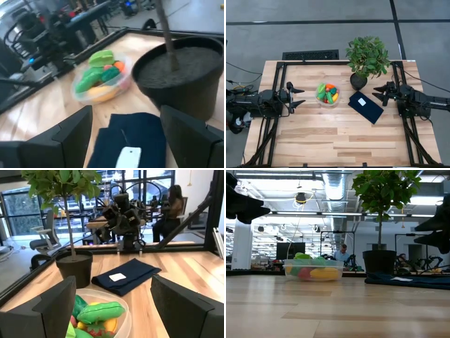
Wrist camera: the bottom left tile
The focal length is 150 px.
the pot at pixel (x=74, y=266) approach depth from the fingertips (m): 0.299
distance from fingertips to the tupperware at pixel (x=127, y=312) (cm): 19.8
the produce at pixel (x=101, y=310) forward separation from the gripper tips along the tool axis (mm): 132
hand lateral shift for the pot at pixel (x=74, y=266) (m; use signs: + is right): -0.079
